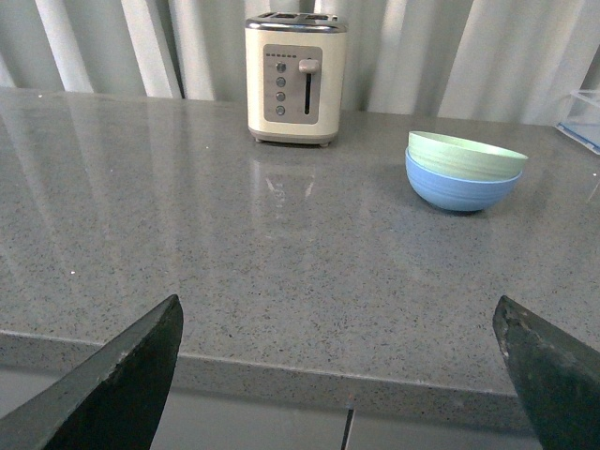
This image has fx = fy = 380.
The gripper's remaining advance to be level with the green bowl at (453, 157) is 30cm.
The side of the gripper that the green bowl at (453, 157) is on is the right.
Centering the tool tip on the blue bowl at (453, 194) calls for a sideways translation of 16cm to the right.
The remaining forward travel before the fingers are even with the blue bowl at (453, 194) is 29cm.
